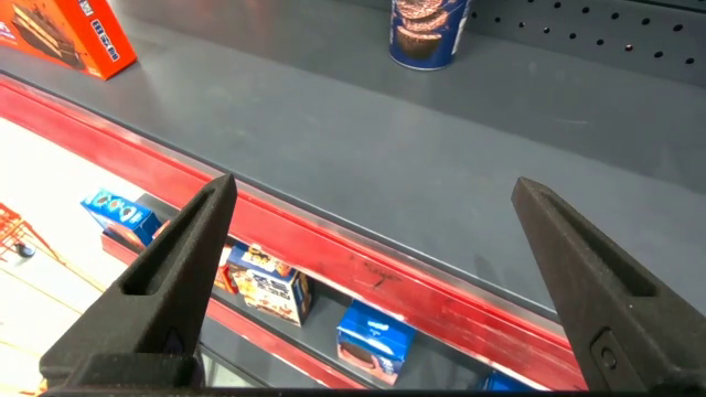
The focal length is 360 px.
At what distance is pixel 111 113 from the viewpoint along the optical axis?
0.33 meters

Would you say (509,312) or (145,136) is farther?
(145,136)

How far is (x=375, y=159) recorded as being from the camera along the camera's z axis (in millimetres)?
304

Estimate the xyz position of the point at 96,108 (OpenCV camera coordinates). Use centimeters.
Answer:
(-23.4, -8.0, 33.2)

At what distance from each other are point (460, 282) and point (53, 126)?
0.38 meters

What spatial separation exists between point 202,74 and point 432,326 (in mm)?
323

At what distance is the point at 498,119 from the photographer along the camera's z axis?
0.34m

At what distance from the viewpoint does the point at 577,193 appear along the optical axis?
11.40 inches

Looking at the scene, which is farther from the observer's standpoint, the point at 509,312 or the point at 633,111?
the point at 633,111

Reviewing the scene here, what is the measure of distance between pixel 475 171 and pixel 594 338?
0.23m

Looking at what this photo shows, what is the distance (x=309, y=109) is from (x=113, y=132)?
0.563ft

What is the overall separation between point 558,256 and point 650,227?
0.24m

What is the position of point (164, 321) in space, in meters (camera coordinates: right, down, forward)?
(-0.038, 0.026, 0.074)

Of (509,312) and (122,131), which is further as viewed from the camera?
(122,131)

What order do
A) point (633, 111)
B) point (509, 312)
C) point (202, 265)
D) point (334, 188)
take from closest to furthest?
point (202, 265) < point (509, 312) < point (334, 188) < point (633, 111)

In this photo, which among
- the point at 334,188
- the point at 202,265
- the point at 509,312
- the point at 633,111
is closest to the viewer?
the point at 202,265

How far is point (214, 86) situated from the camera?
357 mm

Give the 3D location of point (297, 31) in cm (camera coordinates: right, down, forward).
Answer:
(-6.4, -19.5, 43.0)

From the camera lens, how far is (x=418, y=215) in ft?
0.89

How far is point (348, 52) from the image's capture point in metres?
0.41

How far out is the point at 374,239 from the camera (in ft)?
0.84

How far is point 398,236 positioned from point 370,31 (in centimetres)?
28.6

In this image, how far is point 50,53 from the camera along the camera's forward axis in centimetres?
35.8
